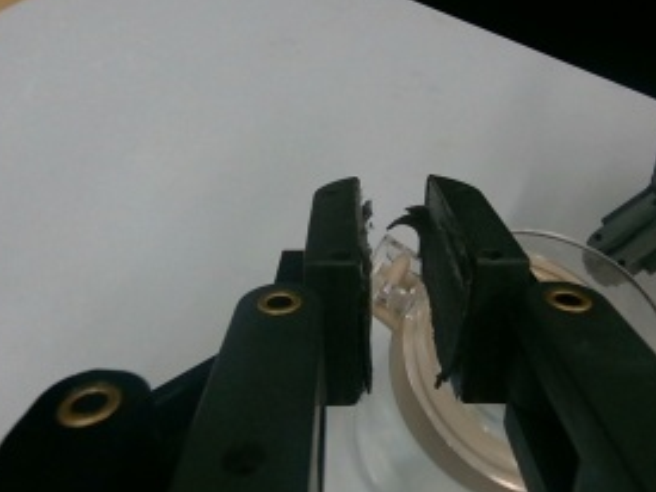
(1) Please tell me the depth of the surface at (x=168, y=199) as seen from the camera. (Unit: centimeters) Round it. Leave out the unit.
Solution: 29
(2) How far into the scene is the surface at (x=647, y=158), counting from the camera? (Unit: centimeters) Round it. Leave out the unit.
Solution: 36
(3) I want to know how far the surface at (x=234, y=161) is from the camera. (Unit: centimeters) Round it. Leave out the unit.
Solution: 31
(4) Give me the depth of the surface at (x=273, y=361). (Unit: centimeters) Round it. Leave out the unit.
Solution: 6
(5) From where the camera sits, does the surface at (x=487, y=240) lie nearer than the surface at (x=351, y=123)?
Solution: yes
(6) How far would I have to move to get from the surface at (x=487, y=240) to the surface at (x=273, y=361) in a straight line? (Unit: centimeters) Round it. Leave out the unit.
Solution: 4
